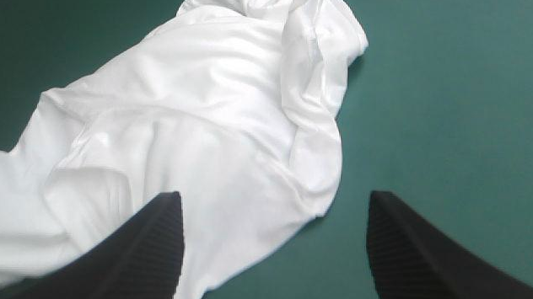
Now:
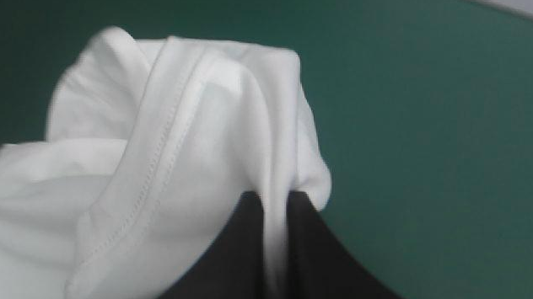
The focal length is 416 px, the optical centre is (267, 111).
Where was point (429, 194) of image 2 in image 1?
[403, 50]
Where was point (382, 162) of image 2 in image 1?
[375, 38]
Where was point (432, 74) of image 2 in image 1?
out of view
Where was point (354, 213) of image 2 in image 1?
[362, 62]
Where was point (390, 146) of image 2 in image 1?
[378, 30]
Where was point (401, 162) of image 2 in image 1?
[385, 37]
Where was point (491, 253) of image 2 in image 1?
[442, 74]
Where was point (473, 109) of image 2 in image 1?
[423, 10]
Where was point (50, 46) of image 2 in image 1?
out of view
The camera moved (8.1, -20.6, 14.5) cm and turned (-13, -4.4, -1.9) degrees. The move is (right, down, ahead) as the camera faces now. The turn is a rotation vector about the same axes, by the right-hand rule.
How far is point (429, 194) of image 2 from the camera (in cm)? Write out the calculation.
Same point in image 1: (403, 50)
Lens distortion: small
Without the rotation = (403, 50) rotated by (13, 4.4, 1.9) degrees = (453, -49)
Parallax in y = -49 - 194 = -243 px
Pixels from centre = -49 - 111 = -160 px
Depth = (focal length × move down - pixels from centre × move ahead) / parallax = (416 × (-20.6) - (-160) × 14.5) / (-243) = (-8569.6 - (-2320)) / (-243) = -6249.6 / (-243) = 25.7 cm
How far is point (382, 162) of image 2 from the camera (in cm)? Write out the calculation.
Same point in image 1: (375, 38)
Lens distortion: small
Without the rotation = (375, 38) rotated by (13, 4.4, 1.9) degrees = (423, -64)
Parallax in y = -64 - 162 = -226 px
Pixels from centre = -64 - 111 = -175 px
Depth = (focal length × move down - pixels from centre × move ahead) / parallax = (416 × (-20.6) - (-175) × 14.5) / (-226) = (-8569.6 - (-2537.5)) / (-226) = -6032.1 / (-226) = 26.7 cm
